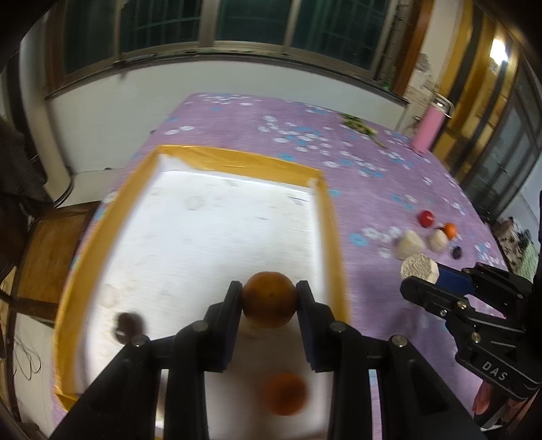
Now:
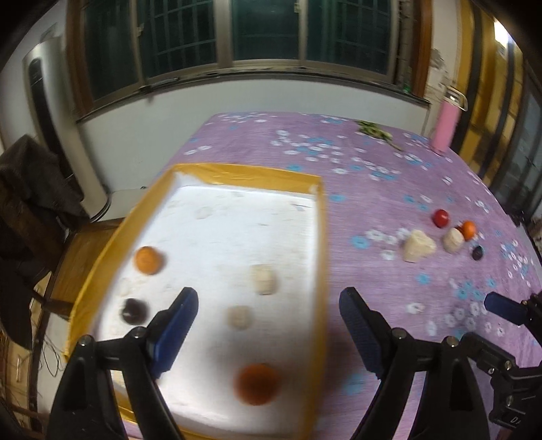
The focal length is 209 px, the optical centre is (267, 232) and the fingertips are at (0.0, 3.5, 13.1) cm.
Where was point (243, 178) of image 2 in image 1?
[237, 165]
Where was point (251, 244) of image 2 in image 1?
[252, 241]
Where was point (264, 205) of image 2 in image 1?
[261, 197]
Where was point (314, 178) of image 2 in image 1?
[314, 171]
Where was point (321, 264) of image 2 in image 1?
[331, 264]
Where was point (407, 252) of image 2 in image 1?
[401, 251]
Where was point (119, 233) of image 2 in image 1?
[100, 228]
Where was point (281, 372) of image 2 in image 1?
[306, 378]
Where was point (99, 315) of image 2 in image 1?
[84, 332]
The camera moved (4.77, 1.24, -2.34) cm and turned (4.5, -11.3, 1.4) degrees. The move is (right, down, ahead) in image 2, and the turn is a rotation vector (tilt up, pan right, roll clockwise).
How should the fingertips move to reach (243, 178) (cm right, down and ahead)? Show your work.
Match in image 1: (237, 165)
Lens distortion: small
With the camera's turn undone = (237, 165) rotated by (-4.5, 11.3, -1.4) degrees = (277, 183)
Shift in x = 277 - 243 = 34 px
Pixels from centre = 277 - 267 = 10 px
Depth = (focal length * move right - pixels from centre * move ahead) / shift = (209 * 4.77 - 10 * (-2.34)) / 34 = (996.93 - (-23.4)) / 34 = 1020.33 / 34 = 30.0 cm
Right of the camera ~ -3.6 cm
Down from the camera ~ -8.0 cm
From the fingertips = (right, down, depth) - fingertips = (-3.6, -8.0, 30.0) - (0.0, 3.5, 13.1) = (-3.6, -11.5, 16.9) cm
Between the fingers? no
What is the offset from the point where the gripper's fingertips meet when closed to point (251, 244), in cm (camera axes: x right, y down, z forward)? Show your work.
Match in image 1: (252, 241)
Lens distortion: small
With the camera's turn undone = (252, 241) rotated by (-4.5, 11.3, -1.4) degrees = (294, 258)
Shift in x = 294 - 251 = 43 px
Pixels from centre = 294 - 267 = 27 px
Depth = (focal length * move right - pixels from centre * move ahead) / shift = (209 * 4.77 - 27 * (-2.34)) / 43 = (996.93 - (-63.18)) / 43 = 1060.11 / 43 = 24.7 cm
Right of the camera = (x - centre x) * depth / focal length = (251 - 267) * 24.7 / 209 = -1.9 cm
Down from the camera = (y - centre y) * depth / focal length = (244 - 232) * 24.7 / 209 = 1.4 cm
From the fingertips = (right, down, depth) - fingertips = (-1.9, 1.4, 24.7) - (0.0, 3.5, 13.1) = (-1.9, -2.1, 11.6) cm
Between the fingers? no
